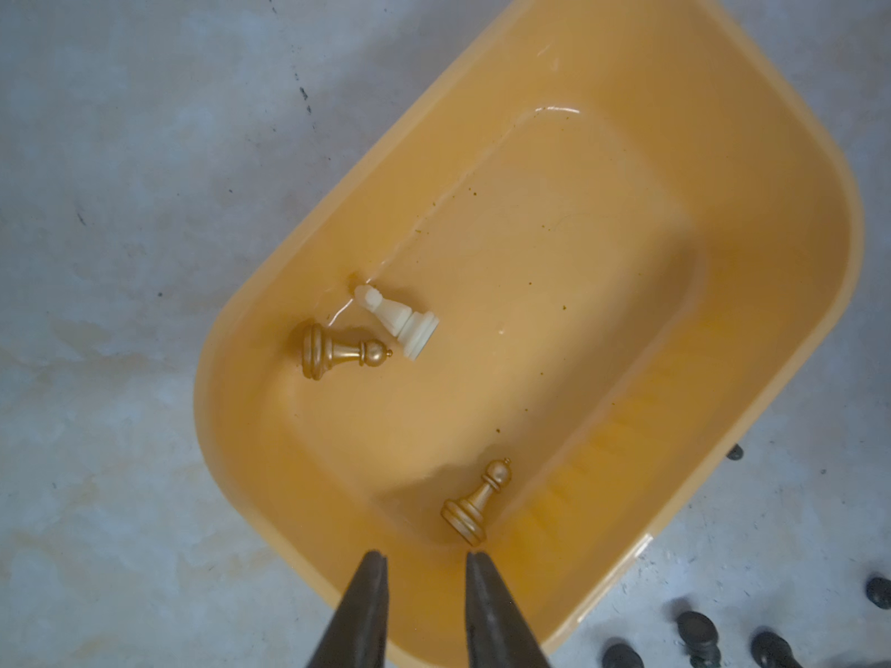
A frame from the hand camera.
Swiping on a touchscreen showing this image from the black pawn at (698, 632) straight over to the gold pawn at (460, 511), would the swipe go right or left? left
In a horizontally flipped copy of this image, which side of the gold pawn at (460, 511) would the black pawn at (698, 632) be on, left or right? left
